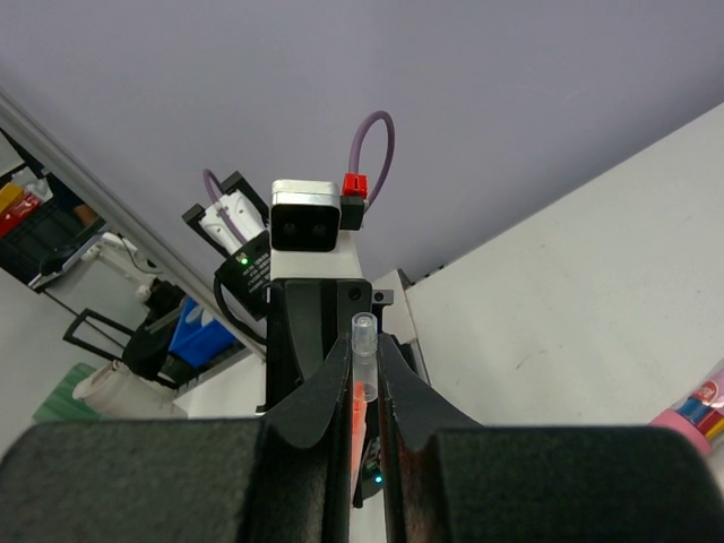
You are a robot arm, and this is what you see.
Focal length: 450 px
Can you estimate how far the spot at (x=33, y=121) is from the spot at (x=436, y=304) in centimeters? Answer in JSON. Answer: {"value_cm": 64.7}
Can you estimate how far the spot at (x=69, y=352) is from the spot at (x=93, y=394) in centimeters? Answer in JSON. Answer: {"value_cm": 196.9}
Can you estimate how far the spot at (x=83, y=238) is from the spot at (x=258, y=152) in centimeters? Answer in JSON. Answer: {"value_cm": 54.5}
What's the range from the camera to the spot at (x=69, y=352) in centimeters? Answer in JSON. Answer: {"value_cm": 236.2}
Depth to the spot at (x=421, y=281), please. I need it in centimeters. Answer in JSON. Answer: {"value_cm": 82.3}
